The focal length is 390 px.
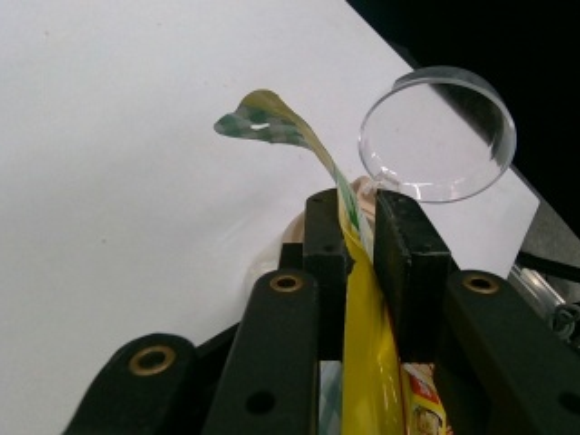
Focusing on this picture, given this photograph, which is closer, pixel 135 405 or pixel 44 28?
pixel 135 405

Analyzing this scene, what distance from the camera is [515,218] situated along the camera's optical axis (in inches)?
16.63

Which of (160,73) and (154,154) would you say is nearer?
(154,154)

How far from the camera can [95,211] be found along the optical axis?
0.270 m

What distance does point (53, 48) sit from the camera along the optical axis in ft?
0.993

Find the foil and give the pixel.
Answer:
(361, 318)

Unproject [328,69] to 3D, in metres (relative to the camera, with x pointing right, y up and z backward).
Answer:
(0.041, 0.152, -0.402)

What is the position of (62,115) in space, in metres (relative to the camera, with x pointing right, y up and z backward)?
(-0.159, 0.072, -0.287)

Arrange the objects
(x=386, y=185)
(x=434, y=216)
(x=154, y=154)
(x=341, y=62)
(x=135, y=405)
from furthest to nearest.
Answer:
(x=341, y=62)
(x=434, y=216)
(x=154, y=154)
(x=386, y=185)
(x=135, y=405)

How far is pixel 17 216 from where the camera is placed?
253 millimetres

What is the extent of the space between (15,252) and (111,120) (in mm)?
111

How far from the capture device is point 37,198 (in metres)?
0.261

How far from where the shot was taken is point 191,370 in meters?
0.061

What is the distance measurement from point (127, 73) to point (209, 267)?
0.167m

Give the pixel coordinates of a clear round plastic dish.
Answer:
[439, 136]

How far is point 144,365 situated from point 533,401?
55mm

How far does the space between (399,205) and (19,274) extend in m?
0.238

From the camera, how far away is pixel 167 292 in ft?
0.879

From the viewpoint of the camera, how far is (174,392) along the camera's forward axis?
5.6 centimetres
